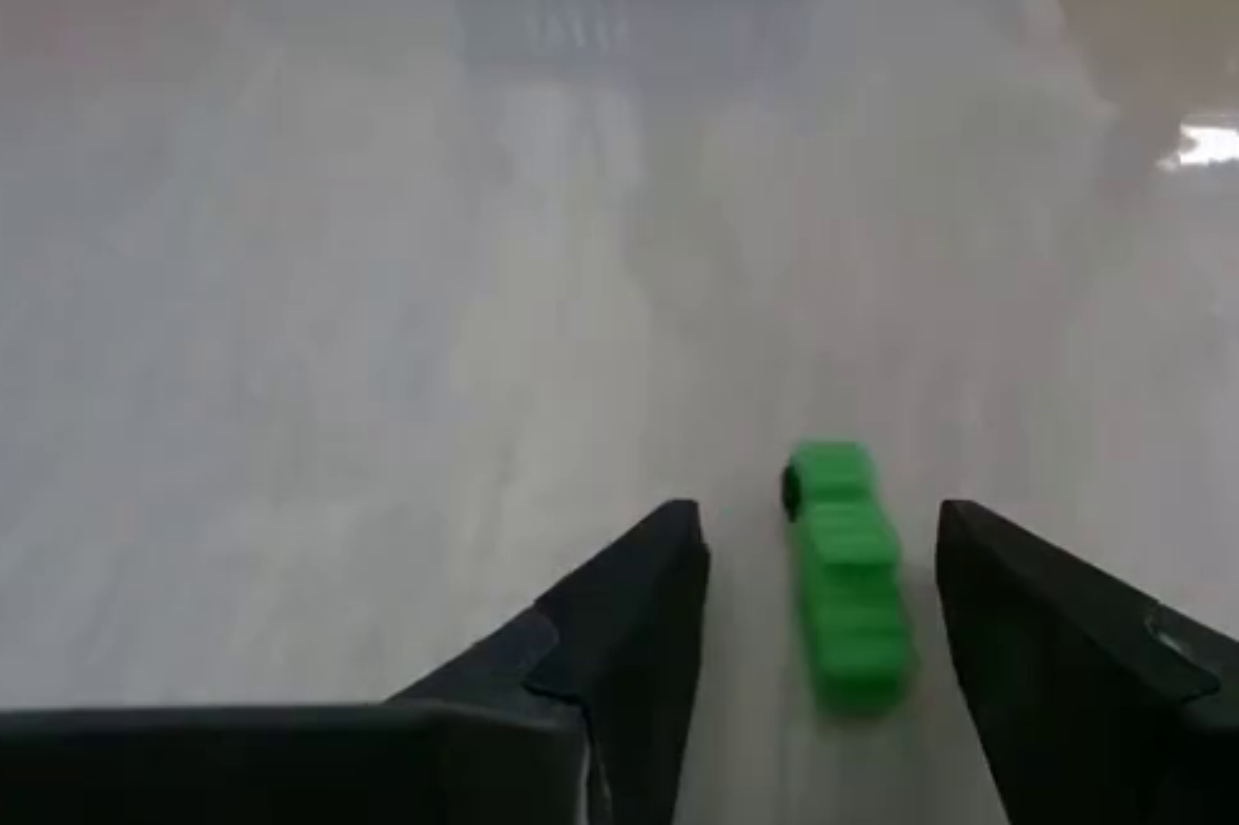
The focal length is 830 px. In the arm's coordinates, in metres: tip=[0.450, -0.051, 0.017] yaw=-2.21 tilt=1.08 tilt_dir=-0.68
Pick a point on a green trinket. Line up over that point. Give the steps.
Green trinket: at (846, 605)
Where the gripper would land: (817, 543)
Offset right in the picture ≈ 0.003 m
Offset up in the picture ≈ -0.010 m
Picture right, in the arm's axes = (cos(yaw), sin(yaw)) = (cos(-2.21), sin(-2.21)) = (-0.597, -0.803)
Picture up, in the arm's axes = (-sin(yaw), cos(yaw)) = (0.803, -0.597)
Move = offset right × picture right + offset up × picture up = 0.003 × (-0.597, -0.803) + (-0.010) × (0.803, -0.597) = (-0.010, 0.004) m
Target = tip + move = (0.450, -0.051) + (-0.010, 0.004) = (0.440, -0.047) m
Length of the move = √((-0.010)² + 0.004²) = 0.011 m
Lined up before moving (within 0.02 m)? 0.011 < 0.02, so yes
